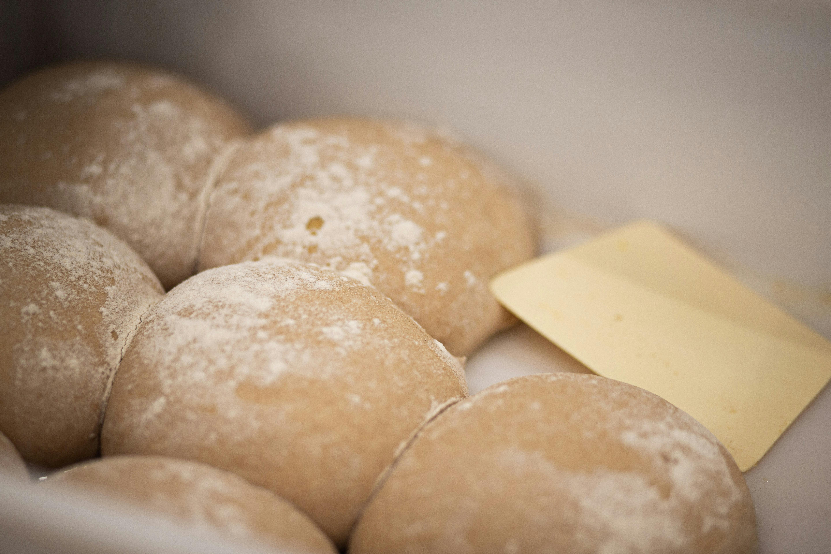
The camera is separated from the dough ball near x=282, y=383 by 24.4 cm.
